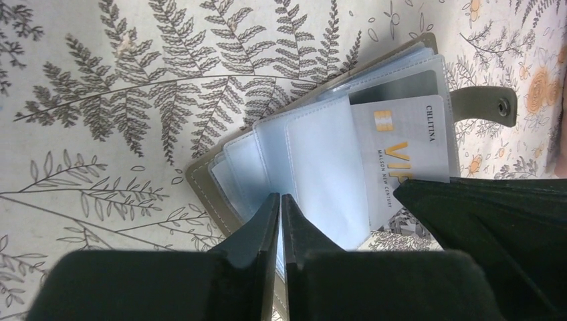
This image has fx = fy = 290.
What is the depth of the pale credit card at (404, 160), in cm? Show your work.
Actual size: about 4.3 cm
Endpoints: (363, 167), (448, 153)
Apparent size = sqrt((448 - 363)^2 + (167 - 153)^2) = 86 px
Distance from the camera = focal length * actual size / apparent size = 290 * 4.3 / 86 = 14.5 cm
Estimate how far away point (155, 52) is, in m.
0.11
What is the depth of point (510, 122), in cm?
15.4
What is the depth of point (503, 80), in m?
0.25
